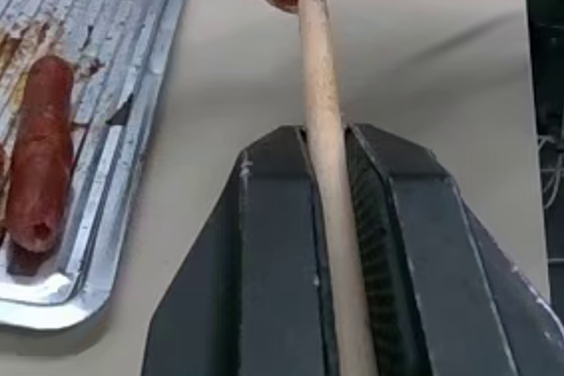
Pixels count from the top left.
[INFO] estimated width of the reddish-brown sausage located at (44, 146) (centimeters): 1.7
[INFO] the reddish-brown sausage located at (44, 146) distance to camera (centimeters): 23.2
